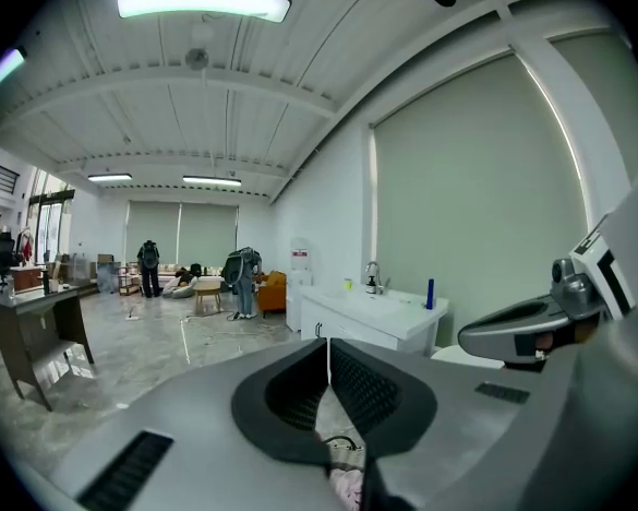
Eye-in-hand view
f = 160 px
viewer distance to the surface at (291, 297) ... 2.24 metres
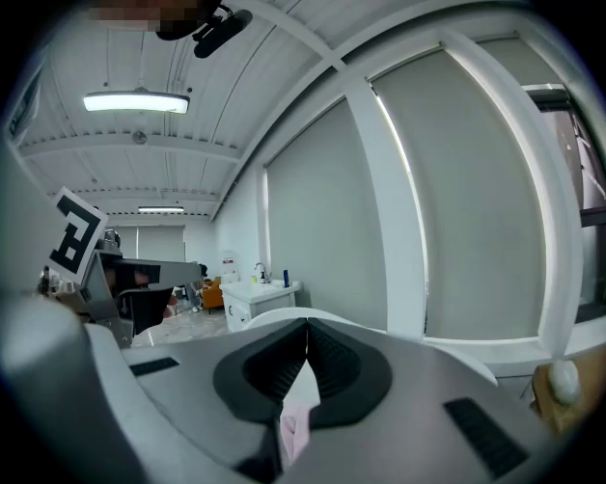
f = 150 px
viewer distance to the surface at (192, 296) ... 2.83 metres
